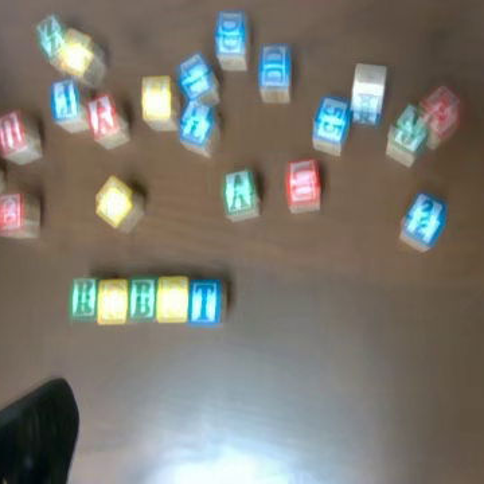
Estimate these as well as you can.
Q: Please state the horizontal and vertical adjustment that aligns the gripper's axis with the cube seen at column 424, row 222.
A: Right 12.7 centimeters and down 8.1 centimeters.
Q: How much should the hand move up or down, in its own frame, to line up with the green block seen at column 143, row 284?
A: Down 14.4 centimeters.
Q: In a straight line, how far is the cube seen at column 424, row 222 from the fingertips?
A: 33.6 centimeters.
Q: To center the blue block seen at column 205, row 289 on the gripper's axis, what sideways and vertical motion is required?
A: Left 7.6 centimeters and down 14.4 centimeters.
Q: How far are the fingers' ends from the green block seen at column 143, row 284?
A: 35.7 centimeters.
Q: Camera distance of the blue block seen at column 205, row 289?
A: 41.5 centimeters.
